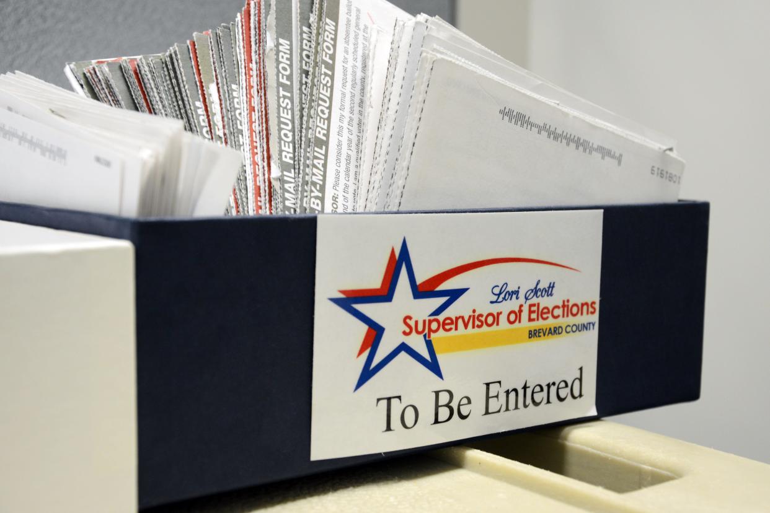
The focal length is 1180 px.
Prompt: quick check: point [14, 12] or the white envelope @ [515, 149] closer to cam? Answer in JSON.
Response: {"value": "white envelope @ [515, 149]"}

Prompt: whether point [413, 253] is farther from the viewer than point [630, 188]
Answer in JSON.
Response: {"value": false}

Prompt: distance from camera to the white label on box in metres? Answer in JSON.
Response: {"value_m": 0.530}

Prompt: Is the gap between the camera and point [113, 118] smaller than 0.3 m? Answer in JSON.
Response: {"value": false}

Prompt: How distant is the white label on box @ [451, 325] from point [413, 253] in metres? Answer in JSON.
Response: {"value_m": 0.040}

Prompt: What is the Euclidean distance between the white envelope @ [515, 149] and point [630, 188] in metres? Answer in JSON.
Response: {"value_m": 0.081}

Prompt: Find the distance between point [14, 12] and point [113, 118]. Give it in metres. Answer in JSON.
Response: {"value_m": 0.255}

